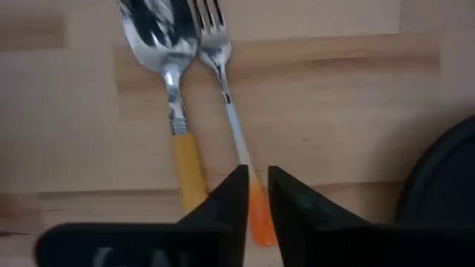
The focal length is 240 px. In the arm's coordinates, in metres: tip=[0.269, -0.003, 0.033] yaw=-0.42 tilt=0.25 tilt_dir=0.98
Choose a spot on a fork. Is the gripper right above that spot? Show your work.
Fork: pixel (234, 125)
Going straight down, the gripper lands at: (253, 159)
Offset right in the image ≈ -0.012 m
Offset up in the image ≈ 0.021 m
Image right, in the arm's axes = (cos(yaw), sin(yaw)) = (cos(-0.42), sin(-0.42)) = (0.913, -0.408)
Image up, in the arm's axes = (-sin(yaw), cos(yaw)) = (0.408, 0.913)
Move = offset right * image right + offset up * image up = -0.012 * (0.913, -0.408) + 0.021 * (0.408, 0.913) = (-0.002, 0.024) m
New position = tip + move = (0.269, -0.003) + (-0.002, 0.024) = (0.267, 0.021) m
Distance to move = sqrt((-0.002)^2 + 0.024^2) = 0.024 m
Lined up (within 0.02 m)? 0.024 >= 0.02, so no
